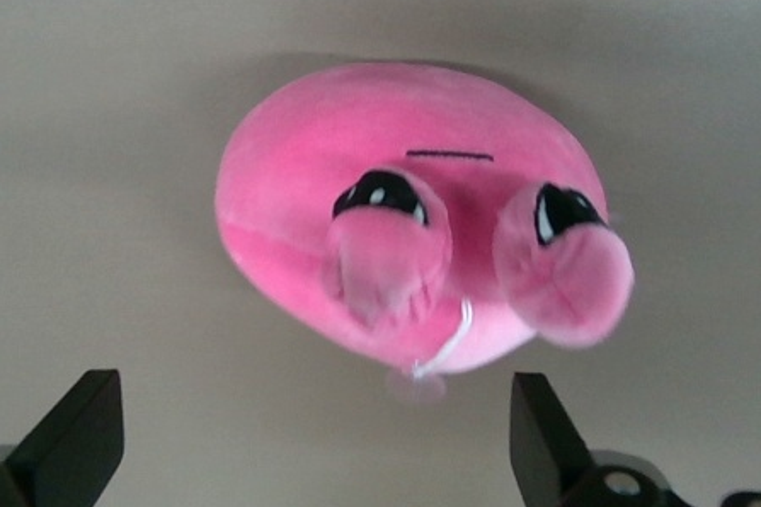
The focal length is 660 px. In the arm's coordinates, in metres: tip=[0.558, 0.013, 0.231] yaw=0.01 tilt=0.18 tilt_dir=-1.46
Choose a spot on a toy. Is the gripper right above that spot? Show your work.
Toy: at (404, 205)
Where the gripper would land: (323, 303)
Error right in the picture ≈ 0.028 m
Error up in the picture ≈ 0.032 m
Picture right, in the arm's axes = (cos(yaw), sin(yaw)) = (cos(0.01), sin(0.01)) = (1.000, 0.010)
Picture up, in the arm's axes = (-sin(yaw), cos(yaw)) = (-0.010, 1.000)
Move = error right × picture right + error up × picture up = 0.028 × (1.000, 0.010) + 0.032 × (-0.010, 1.000) = (0.028, 0.032) m
Target = tip + move = (0.558, 0.013) + (0.028, 0.032) = (0.586, 0.045) m
Length of the move = √(0.028² + 0.032²) = 0.043 m
Lined up (within 0.02 m)? 0.043 ≥ 0.02, so no
